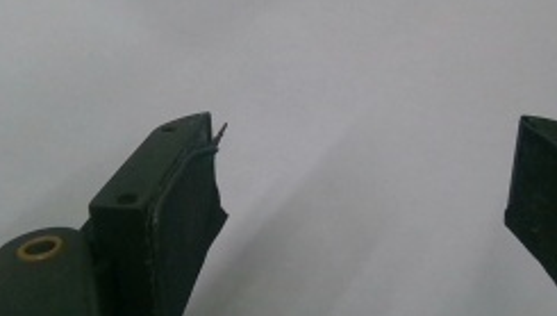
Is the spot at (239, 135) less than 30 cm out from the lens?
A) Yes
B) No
A
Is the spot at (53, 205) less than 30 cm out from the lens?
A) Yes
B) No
A
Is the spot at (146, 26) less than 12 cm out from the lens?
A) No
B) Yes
A
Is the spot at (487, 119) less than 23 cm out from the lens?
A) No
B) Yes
B
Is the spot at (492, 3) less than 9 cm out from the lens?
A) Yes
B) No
B
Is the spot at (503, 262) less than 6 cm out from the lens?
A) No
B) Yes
A
